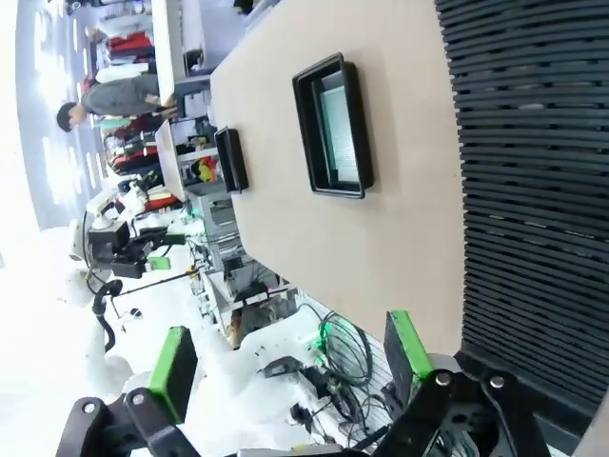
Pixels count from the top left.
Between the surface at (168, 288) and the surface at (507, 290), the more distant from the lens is the surface at (168, 288).
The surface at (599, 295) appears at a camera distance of 0.19m.
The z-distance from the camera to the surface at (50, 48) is 3.42m.
